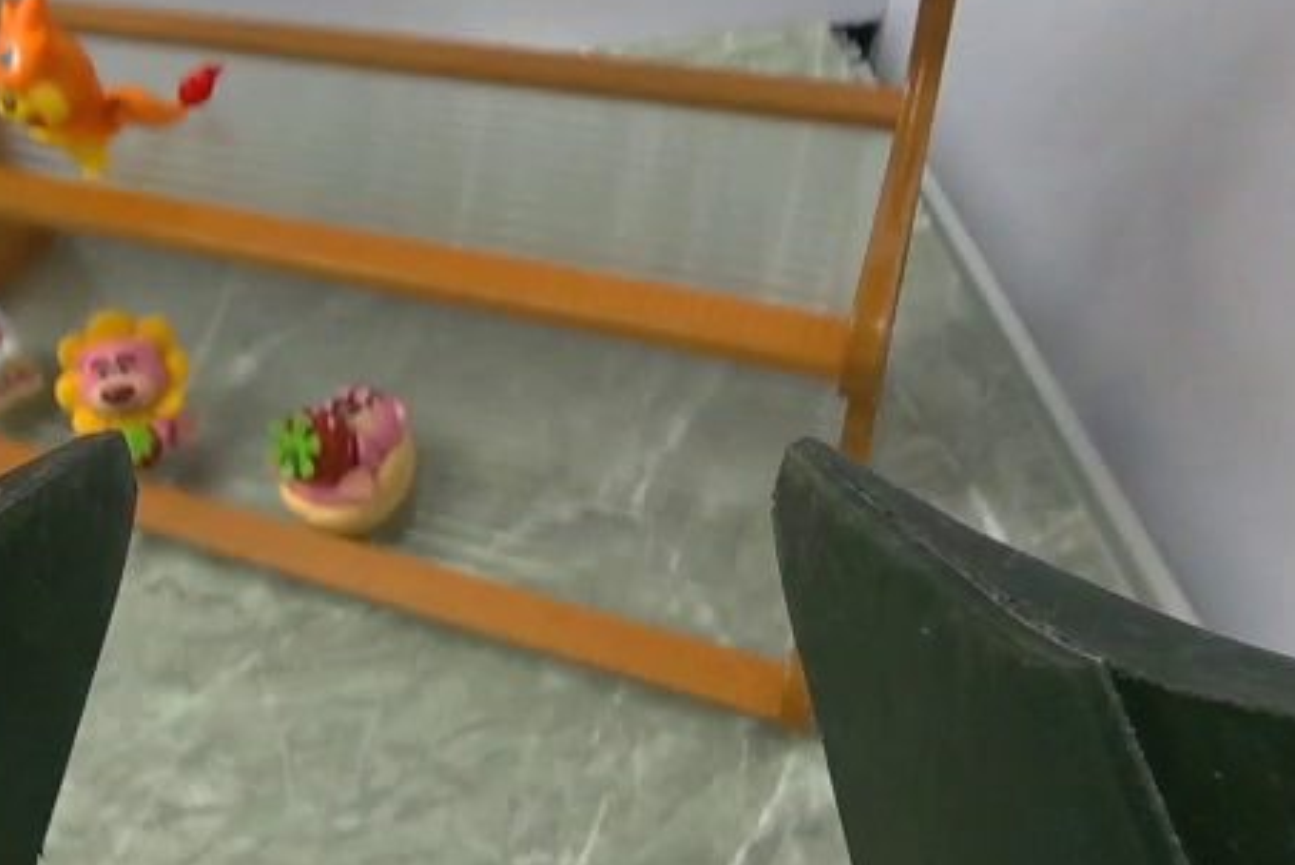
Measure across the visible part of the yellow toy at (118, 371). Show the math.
Real size ≈ 6.5 cm
Edges: (89, 322), (164, 450)
Size in the image = √((164 − 89)² + (450 − 322)²) = 148 px
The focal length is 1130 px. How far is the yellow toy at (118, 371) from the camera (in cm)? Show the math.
Distance = focal length × real size ÷ size in the image = 1130 × 6.5 ÷ 148 = 49.6 cm
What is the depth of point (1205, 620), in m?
0.47
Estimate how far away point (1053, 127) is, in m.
0.55
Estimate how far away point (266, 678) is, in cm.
44.8
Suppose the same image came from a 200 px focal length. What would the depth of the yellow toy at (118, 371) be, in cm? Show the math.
Distance = focal length × real size ÷ size in the image = 200 × 6.5 ÷ 148 = 8.8 cm
